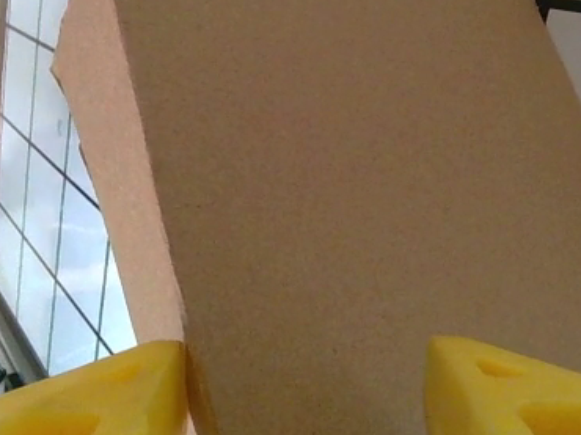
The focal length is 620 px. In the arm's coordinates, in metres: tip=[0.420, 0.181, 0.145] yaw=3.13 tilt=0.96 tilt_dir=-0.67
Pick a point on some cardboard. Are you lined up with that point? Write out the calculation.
Cardboard: at (347, 167)
Going straight down, the gripper lands at: (310, 371)
Offset right in the picture: about -0.012 m (measured parallel to the ground, though from here the point appears right of the landing spot)
Offset up in the picture: about 0.032 m
Picture right, in the arm's axes = (cos(yaw), sin(yaw)) = (cos(3.13), sin(3.13)) = (-1.000, 0.012)
Picture up, in the arm's axes = (-sin(yaw), cos(yaw)) = (-0.012, -1.000)
Move = offset right * picture right + offset up * picture up = -0.012 * (-1.000, 0.012) + 0.032 * (-0.012, -1.000) = (0.012, -0.032) m
Target = tip + move = (0.420, 0.181) + (0.012, -0.032) = (0.432, 0.149) m
Length of the move = sqrt(0.012^2 + (-0.032)^2) = 0.034 m
Lined up (within 0.02 m)? 0.034 >= 0.02, so no
